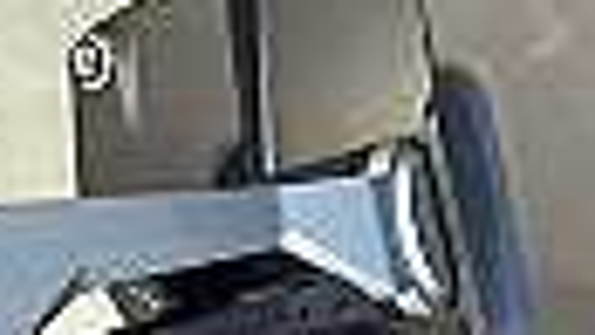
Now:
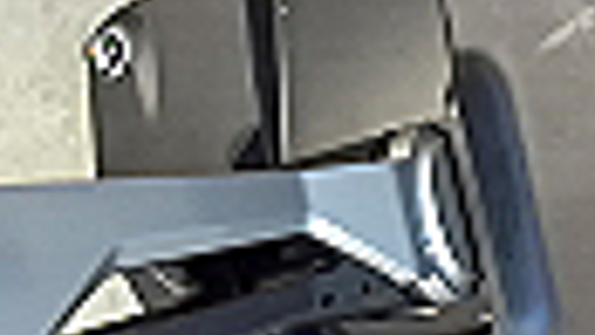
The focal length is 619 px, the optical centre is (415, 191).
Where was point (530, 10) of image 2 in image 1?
[508, 25]
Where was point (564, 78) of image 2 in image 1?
[541, 93]
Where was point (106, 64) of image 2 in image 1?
[86, 77]
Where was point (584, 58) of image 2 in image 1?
[561, 73]
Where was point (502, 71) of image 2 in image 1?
[481, 85]
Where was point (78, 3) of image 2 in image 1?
[61, 12]
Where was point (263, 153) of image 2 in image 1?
[243, 167]
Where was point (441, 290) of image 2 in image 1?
[418, 304]
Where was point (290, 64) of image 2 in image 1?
[272, 78]
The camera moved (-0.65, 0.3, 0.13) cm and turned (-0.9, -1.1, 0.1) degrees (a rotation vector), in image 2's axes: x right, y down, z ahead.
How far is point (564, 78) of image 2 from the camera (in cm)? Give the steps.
In image 1: (541, 93)
Lens distortion: small
Corrected for the turn = (541, 93) rotated by (0.9, 1.1, -0.1) degrees = (554, 82)
Shift in x = 554 − 564 = -10 px
Pixels from centre = 554 − 415 = 139 px
Depth = (focal length × move right − pixels from centre × move ahead) / shift = (619 × (-0.65) − 139 × 0.13) / (-10) = (-402.35 − 18.07) / (-10) = -420.42 / (-10) = 42.0 cm
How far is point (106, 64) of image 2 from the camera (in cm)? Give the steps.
In image 1: (86, 77)
Lens distortion: small
Corrected for the turn = (86, 77) rotated by (0.9, 1.1, -0.1) degrees = (100, 69)
Shift in x = 100 − 106 = -6 px, too small to triangulate
Depth ≈ 63.2 cm
